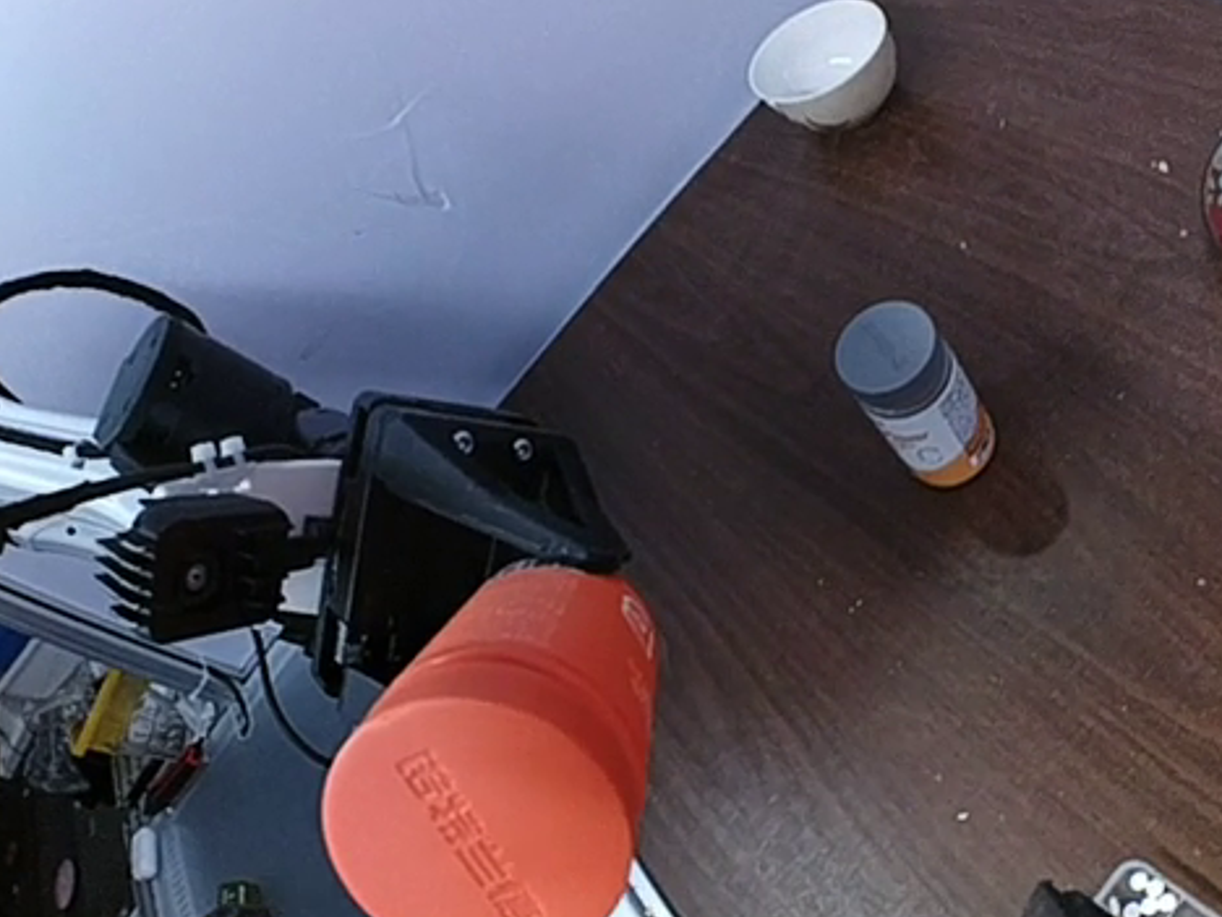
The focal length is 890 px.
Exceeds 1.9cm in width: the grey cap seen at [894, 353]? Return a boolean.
true
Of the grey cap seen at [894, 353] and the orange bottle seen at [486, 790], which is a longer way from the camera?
It would be the grey cap.
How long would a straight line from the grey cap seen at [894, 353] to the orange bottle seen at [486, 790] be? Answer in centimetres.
It comes to 32.2cm.
